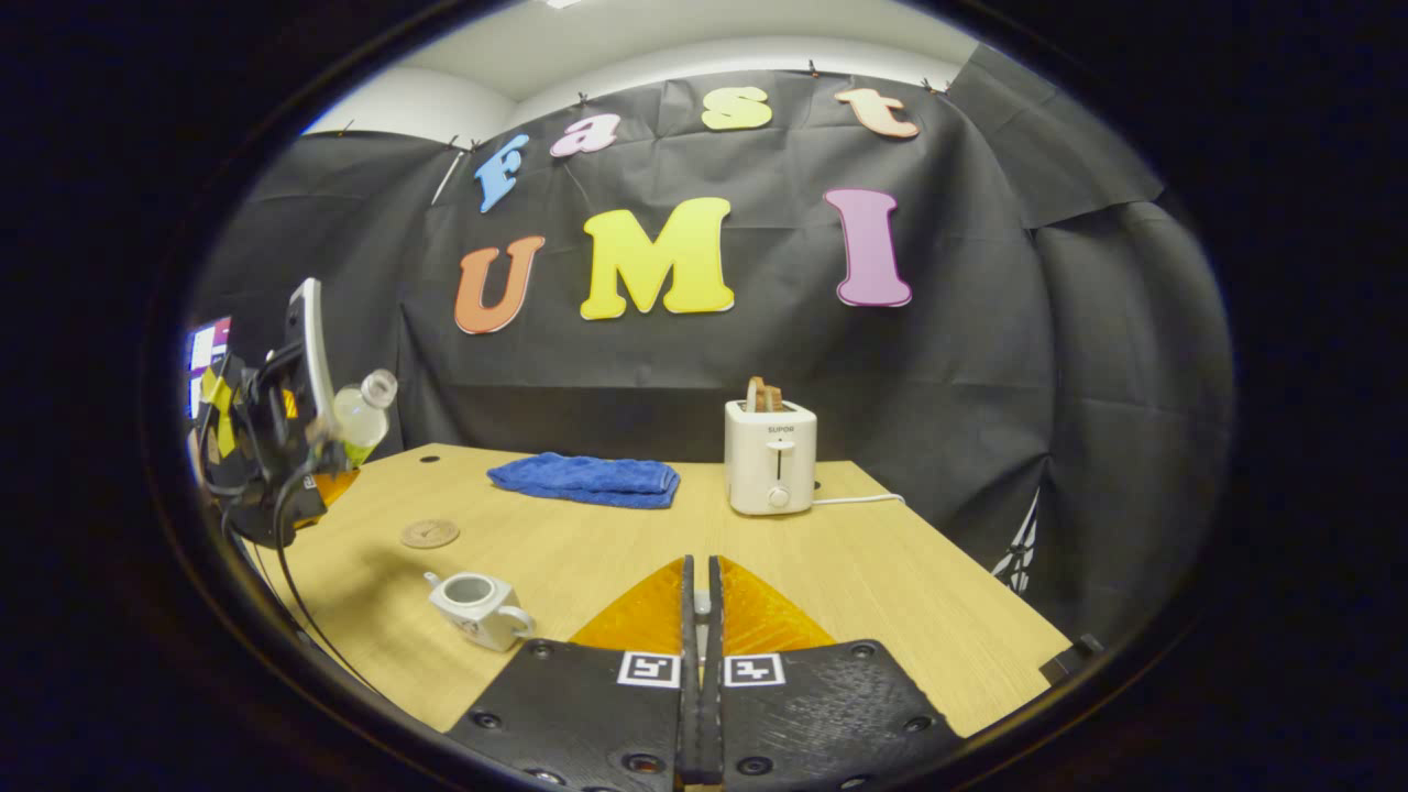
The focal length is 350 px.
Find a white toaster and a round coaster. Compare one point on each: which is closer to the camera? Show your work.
White toaster: pixel (770, 438), depth ≈ 47.5 cm
Round coaster: pixel (432, 531), depth ≈ 34.8 cm
Compare the depths: 34.8 < 47.5
Closer: round coaster
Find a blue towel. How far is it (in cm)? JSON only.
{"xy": [613, 482], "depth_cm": 57.4}
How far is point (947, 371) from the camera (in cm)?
61.1
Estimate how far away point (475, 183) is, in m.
0.798
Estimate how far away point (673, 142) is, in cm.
69.4
